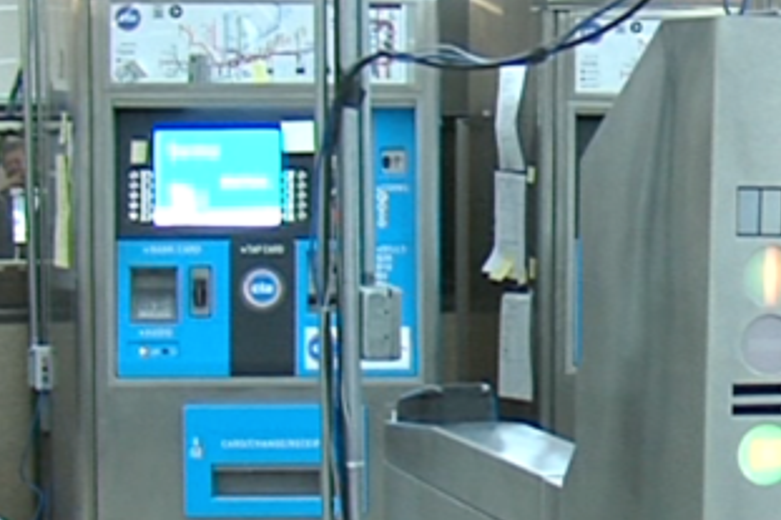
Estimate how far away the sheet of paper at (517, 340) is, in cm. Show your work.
Endpoints: (516, 291), (516, 401)
Real size ~ 21.7 cm
Size in the image = 401 - 291 = 110 px
Focal length ~ 2370 px
Distance = focal length * real size / size in the image = 2370 * 21.7 / 110 = 467.5 cm
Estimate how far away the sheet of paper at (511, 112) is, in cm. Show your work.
Endpoints: (512, 66), (509, 171)
Real size ~ 25.1 cm
Size in the image = sqrt((512 - 509)**2 + (171 - 66)**2) = 105 px
Distance = focal length * real size / size in the image = 2370 * 25.1 / 105 = 566.5 cm
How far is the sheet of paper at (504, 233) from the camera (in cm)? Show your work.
Endpoints: (507, 170), (503, 282)
Real size ~ 26.4 cm
Size in the image = sqrt((507 - 503)**2 + (282 - 170)**2) = 112 px
Distance = focal length * real size / size in the image = 2370 * 26.4 / 112 = 558.6 cm
